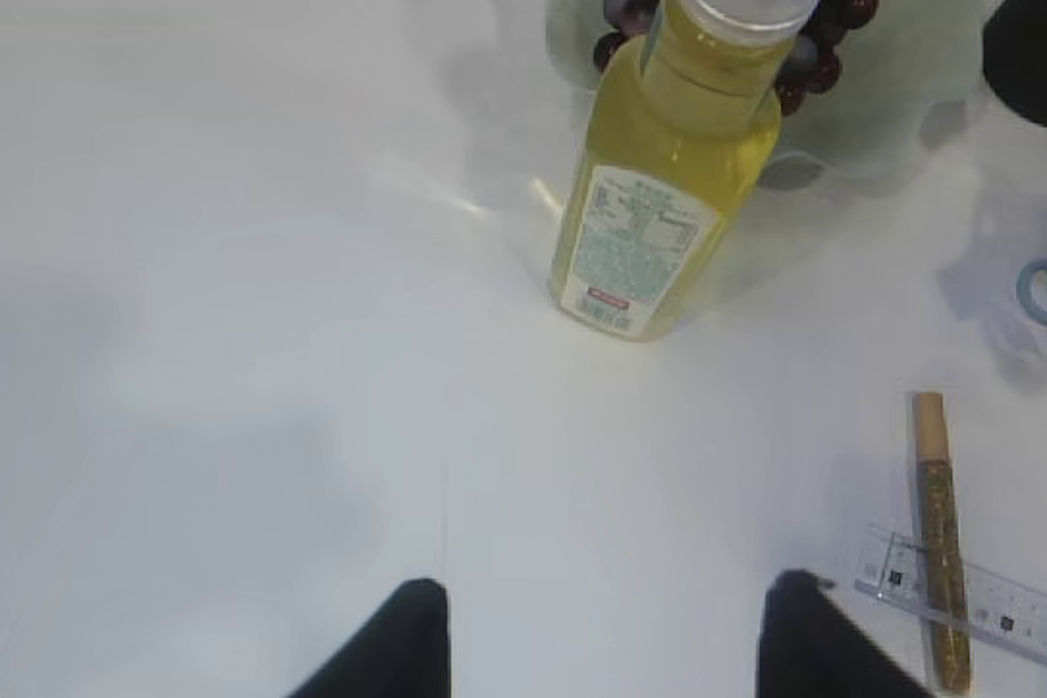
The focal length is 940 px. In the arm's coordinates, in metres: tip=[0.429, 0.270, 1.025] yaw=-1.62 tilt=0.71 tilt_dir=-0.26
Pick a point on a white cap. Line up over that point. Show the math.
White cap: at (745, 0)
Going straight down, the gripper lands at: (476, 684)
Offset right in the picture ≈ 0.049 m
Offset up in the picture ≈ 0.167 m
Picture right, in the arm's axes = (cos(yaw), sin(yaw)) = (cos(-1.62), sin(-1.62)) = (-0.049, -0.999)
Picture up, in the arm's axes = (-sin(yaw), cos(yaw)) = (0.999, -0.049)
Move = offset right · picture right + offset up · picture up = 0.049 · (-0.049, -0.999) + 0.167 · (0.999, -0.049) = (0.164, -0.057) m
Goal = tip + move = (0.429, 0.270) + (0.164, -0.057) = (0.593, 0.213) m
Distance to move = √(0.164² + (-0.057)²) = 0.174 m
Lined up to begin with (within 0.02 m)? 0.174 ≥ 0.02, so no
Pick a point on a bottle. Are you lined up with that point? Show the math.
Bottle: at (685, 126)
Going straight down, the gripper lands at: (476, 684)
Offset right in the picture ≈ 0.047 m
Offset up in the picture ≈ 0.164 m
Picture right, in the arm's axes = (cos(yaw), sin(yaw)) = (cos(-1.62), sin(-1.62)) = (-0.049, -0.999)
Picture up, in the arm's axes = (-sin(yaw), cos(yaw)) = (0.999, -0.049)
Move = offset right · picture right + offset up · picture up = 0.047 · (-0.049, -0.999) + 0.164 · (0.999, -0.049) = (0.162, -0.055) m
Goal = tip + move = (0.429, 0.270) + (0.162, -0.055) = (0.591, 0.215) m
Distance to move = √(0.162² + (-0.055)²) = 0.171 m
Lined up (within 0.02 m)? 0.171 ≥ 0.02, so no
